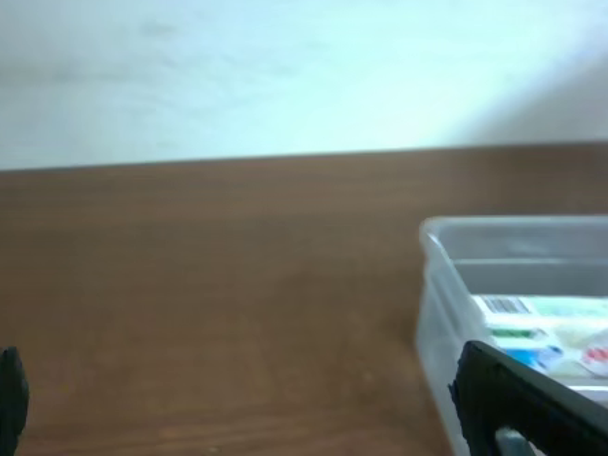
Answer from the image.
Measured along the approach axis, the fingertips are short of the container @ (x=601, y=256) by 7 inches.
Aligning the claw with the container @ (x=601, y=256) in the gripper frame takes 9 inches right and 3 inches down.
